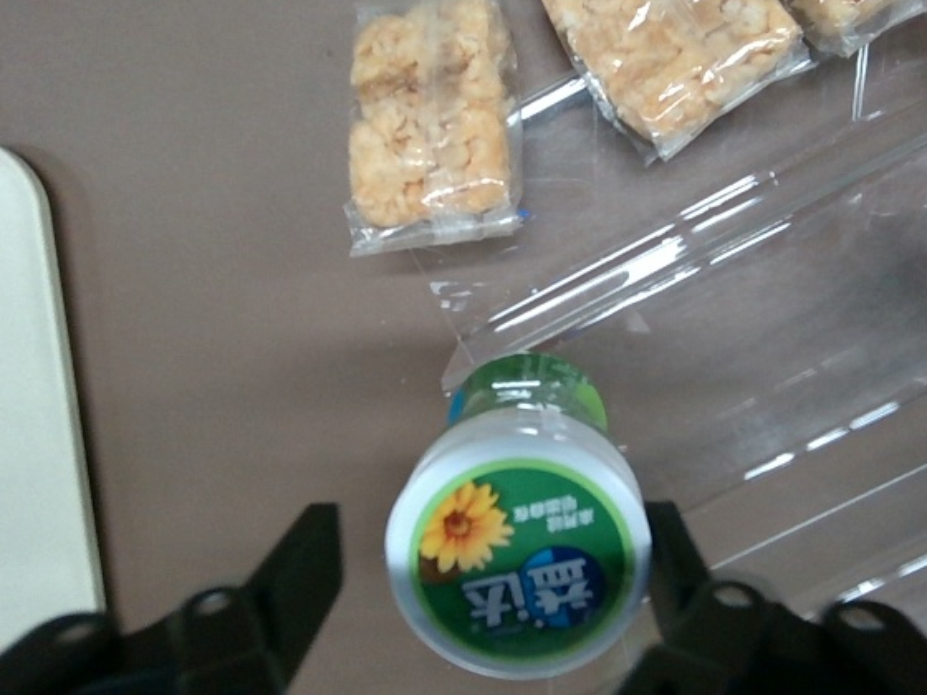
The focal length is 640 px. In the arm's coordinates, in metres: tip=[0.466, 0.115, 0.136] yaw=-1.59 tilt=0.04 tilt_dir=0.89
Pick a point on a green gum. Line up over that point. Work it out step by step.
Green gum: at (518, 540)
Where the gripper would land: (496, 517)
Gap right in the image ≈ 0.007 m
Gap up in the image ≈ 0.005 m (measured in the arm's xy plane; from this camera angle, the point appears below the landing spot)
Image right, in the arm's axes = (cos(yaw), sin(yaw)) = (cos(-1.59), sin(-1.59)) = (-0.019, -1.000)
Image up, in the arm's axes = (-sin(yaw), cos(yaw)) = (1.000, -0.019)
Move = gap right × image right + gap up × image up = 0.007 × (-0.019, -1.000) + 0.005 × (1.000, -0.019) = (0.005, -0.007) m
Goal = tip + move = (0.466, 0.115) + (0.005, -0.007) = (0.471, 0.108) m
Length of the move = √(0.005² + (-0.007)²) = 0.009 m
Lined up already (within 0.02 m)? 0.009 < 0.02, so yes
